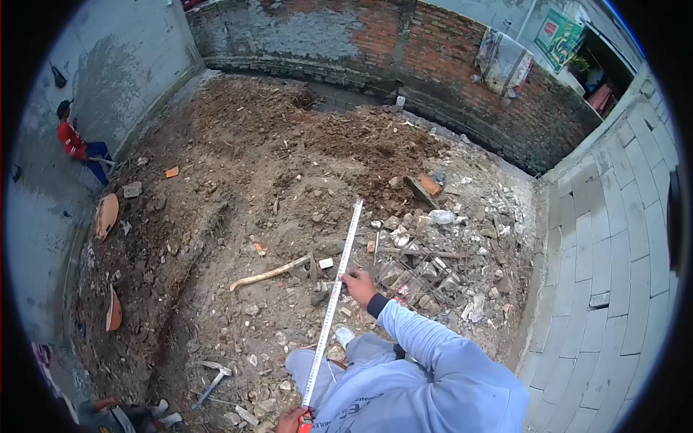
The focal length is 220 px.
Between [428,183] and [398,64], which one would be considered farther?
[398,64]

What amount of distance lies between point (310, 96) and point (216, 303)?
2.443m

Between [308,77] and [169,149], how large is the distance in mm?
2032

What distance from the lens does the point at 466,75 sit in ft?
5.783

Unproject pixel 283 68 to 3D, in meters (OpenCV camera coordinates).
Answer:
(-0.889, -2.187, 2.530)

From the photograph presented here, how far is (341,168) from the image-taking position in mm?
1594

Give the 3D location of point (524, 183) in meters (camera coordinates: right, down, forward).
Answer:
(2.149, -0.447, 1.977)

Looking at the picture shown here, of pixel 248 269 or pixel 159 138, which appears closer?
pixel 248 269

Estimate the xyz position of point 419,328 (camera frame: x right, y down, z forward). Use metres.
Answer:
(0.160, 0.230, 0.418)

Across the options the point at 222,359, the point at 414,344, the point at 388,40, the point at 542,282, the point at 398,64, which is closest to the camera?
the point at 414,344

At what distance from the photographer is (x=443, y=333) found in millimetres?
380

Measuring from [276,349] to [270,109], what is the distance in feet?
7.003

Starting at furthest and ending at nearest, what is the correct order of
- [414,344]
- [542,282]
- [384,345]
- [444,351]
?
[542,282], [384,345], [414,344], [444,351]

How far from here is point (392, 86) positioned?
229.2 centimetres

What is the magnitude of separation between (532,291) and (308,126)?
2.700 meters

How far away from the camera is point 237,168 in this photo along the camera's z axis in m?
1.830

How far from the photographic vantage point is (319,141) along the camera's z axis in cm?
169.4

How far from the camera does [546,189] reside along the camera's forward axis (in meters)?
1.617

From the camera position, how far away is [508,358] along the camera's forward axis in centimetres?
124.0

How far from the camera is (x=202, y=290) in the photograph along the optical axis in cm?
143.9

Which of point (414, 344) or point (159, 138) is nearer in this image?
point (414, 344)

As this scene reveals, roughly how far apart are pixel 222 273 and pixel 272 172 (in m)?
0.958

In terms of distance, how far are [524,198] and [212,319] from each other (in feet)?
10.274
